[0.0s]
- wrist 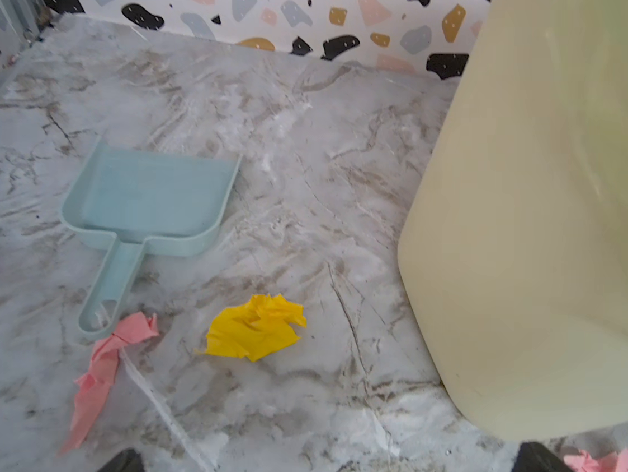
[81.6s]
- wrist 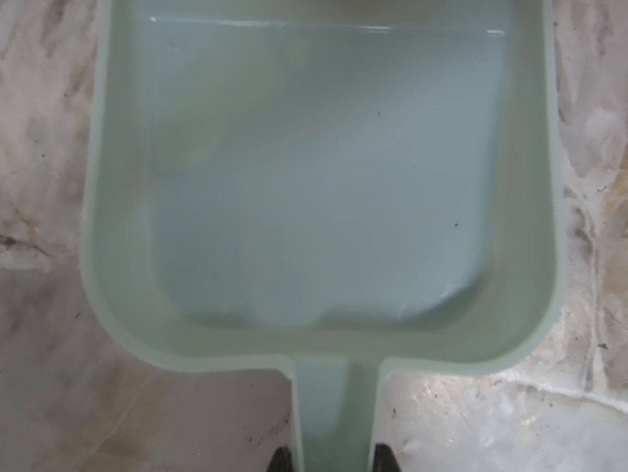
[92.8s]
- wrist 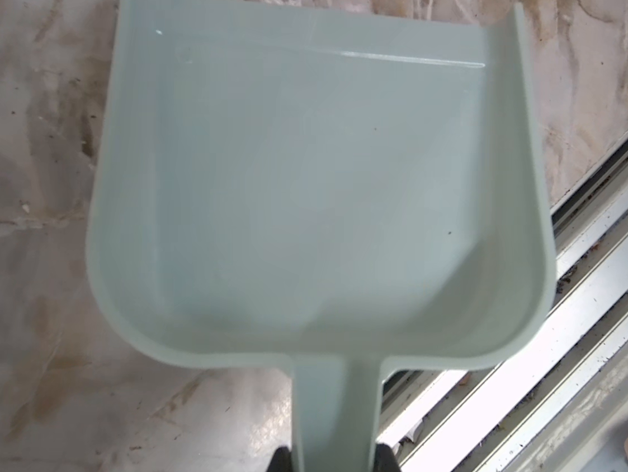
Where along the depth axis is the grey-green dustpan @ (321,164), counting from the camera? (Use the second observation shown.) 4.8 inches.
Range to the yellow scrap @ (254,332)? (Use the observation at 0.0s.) 10.5 inches.
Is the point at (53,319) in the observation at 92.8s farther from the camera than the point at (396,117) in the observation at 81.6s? Yes.
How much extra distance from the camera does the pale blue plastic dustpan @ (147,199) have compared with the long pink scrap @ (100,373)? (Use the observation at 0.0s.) 3.8 inches.
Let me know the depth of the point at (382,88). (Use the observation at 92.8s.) 5.1 inches.
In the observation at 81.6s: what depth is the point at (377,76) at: 4.9 inches.
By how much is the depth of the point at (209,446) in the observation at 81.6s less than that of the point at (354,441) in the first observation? 4.8 inches.
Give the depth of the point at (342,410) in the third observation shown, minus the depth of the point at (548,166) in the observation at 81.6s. -0.9 inches.
